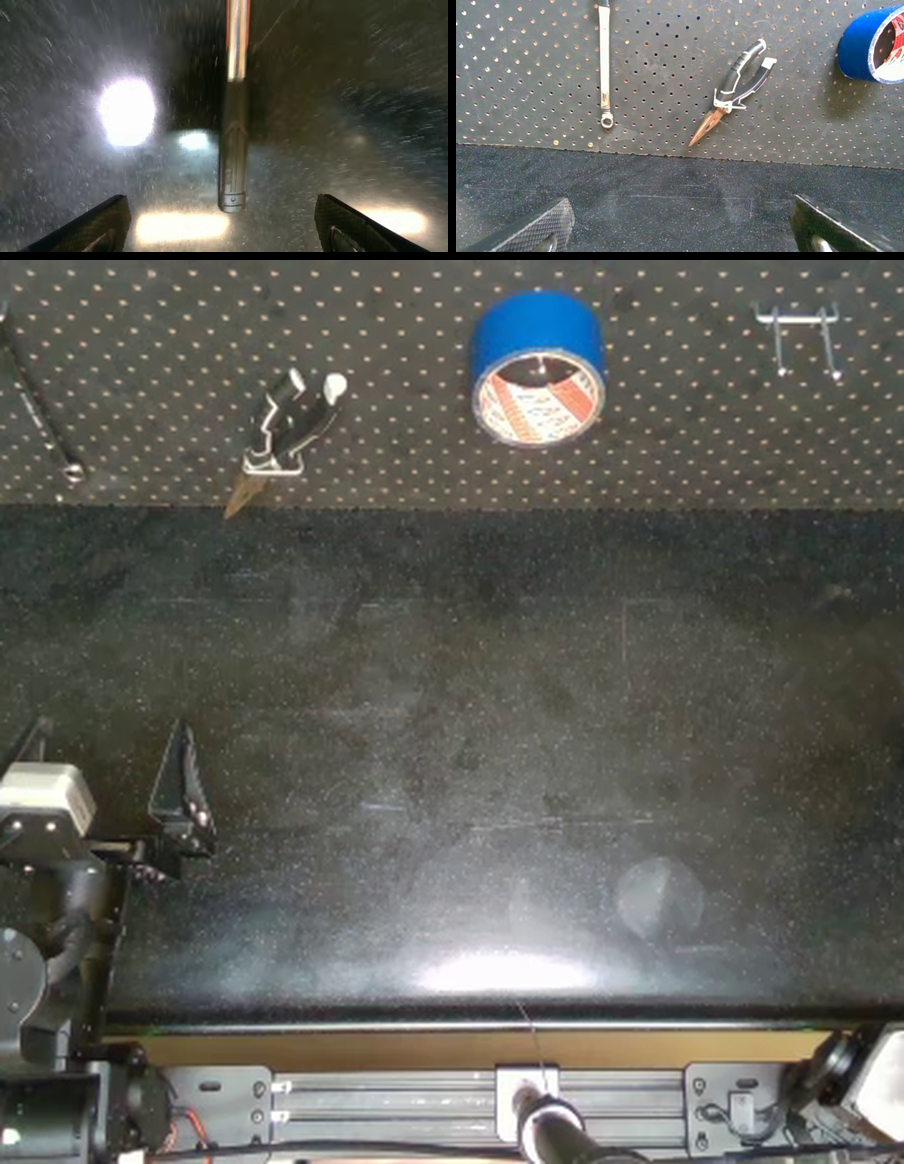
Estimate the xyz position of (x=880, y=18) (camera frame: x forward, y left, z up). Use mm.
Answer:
(272, -247, 130)

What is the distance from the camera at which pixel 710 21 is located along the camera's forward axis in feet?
0.972

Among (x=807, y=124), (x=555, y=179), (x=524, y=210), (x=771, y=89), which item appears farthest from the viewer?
(x=807, y=124)

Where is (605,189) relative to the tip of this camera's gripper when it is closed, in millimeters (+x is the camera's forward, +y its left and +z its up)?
(209, 94, -49)

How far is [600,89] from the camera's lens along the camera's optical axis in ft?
1.066

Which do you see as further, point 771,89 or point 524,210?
point 771,89

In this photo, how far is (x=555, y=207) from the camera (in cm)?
8.5

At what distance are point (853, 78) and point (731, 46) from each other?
0.184 meters

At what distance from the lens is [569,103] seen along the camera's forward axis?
1.086 ft

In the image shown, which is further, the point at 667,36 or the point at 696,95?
the point at 696,95

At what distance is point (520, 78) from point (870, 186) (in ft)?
1.855

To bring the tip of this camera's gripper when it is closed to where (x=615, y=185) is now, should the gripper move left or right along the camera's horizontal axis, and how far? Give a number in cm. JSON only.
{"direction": "left", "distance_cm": 8.4}

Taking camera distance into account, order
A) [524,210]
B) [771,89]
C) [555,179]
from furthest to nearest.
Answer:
[771,89]
[555,179]
[524,210]

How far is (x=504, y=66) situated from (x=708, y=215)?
33.6 cm

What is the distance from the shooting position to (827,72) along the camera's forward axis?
334mm

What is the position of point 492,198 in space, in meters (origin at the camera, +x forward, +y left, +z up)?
(0.272, 0.223, -0.087)

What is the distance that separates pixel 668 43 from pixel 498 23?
0.214 metres

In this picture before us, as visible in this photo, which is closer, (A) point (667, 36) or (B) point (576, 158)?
(A) point (667, 36)

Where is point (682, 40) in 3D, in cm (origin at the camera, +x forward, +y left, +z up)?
(30.4, -0.9, 11.7)

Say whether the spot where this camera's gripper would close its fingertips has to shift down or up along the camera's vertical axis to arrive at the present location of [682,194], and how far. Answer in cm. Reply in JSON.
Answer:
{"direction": "down", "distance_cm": 5.8}

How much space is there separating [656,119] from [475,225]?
9.64 inches

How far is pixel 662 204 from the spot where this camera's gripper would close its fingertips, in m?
0.211

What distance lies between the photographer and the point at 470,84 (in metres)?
0.308

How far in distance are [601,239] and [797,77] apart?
33.9cm

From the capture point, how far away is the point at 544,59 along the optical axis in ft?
0.993

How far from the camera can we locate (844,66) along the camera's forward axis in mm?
321

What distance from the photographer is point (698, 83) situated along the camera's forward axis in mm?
331
